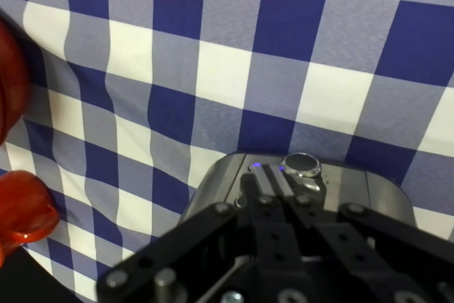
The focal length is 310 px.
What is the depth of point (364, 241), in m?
0.097
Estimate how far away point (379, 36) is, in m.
0.190
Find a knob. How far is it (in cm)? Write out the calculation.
Pixel: (301, 163)
Edge pixels: (281, 162), (321, 167)
Size in pixels = √((321 - 281)² + (167 - 162)²) = 40 px
Physical size ≈ 2.5 cm
Distance = focal length × physical size / size in pixels = 310 × 2.5 / 40 = 19.4 cm
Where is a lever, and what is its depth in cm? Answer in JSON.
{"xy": [312, 187], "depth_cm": 19.3}
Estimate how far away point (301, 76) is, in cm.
21.7
